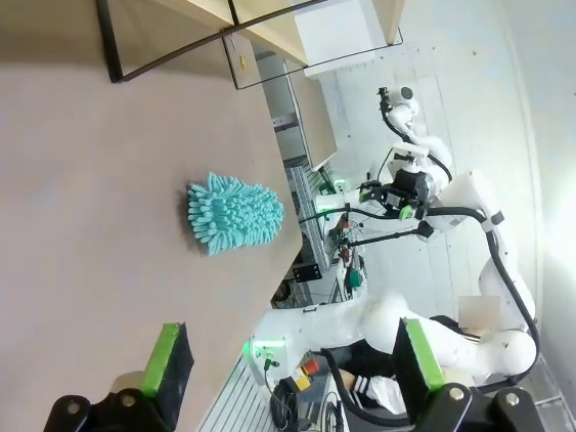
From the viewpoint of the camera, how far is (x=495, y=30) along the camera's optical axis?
284.6cm

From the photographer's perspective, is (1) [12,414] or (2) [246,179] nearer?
(1) [12,414]

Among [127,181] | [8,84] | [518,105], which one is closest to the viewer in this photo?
[8,84]

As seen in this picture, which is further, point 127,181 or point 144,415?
point 127,181

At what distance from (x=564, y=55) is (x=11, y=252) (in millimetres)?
3451

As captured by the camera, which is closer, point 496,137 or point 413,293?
point 496,137

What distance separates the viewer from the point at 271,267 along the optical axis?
74.7 cm

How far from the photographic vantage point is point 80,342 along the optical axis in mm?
276

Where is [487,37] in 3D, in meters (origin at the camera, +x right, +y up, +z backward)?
(1.888, 1.713, -2.892)

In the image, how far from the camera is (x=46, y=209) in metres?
0.271

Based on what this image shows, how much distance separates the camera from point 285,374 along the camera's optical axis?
890 millimetres

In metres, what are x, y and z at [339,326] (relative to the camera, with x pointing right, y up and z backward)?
(0.122, -0.262, -0.854)

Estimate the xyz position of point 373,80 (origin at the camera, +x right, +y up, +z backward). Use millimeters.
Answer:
(802, 1273, -3264)

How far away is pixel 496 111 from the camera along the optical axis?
306.4 cm

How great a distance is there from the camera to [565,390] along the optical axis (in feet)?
8.636

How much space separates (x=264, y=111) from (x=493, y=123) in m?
3.042

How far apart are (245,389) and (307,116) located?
1.569 meters

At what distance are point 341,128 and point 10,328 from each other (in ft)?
11.176

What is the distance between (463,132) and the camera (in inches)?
126.01

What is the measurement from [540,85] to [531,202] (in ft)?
3.834

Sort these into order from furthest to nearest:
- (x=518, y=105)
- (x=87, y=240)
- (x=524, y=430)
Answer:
(x=518, y=105), (x=87, y=240), (x=524, y=430)

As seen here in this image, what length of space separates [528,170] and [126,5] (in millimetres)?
3733

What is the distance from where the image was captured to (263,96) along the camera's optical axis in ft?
3.044
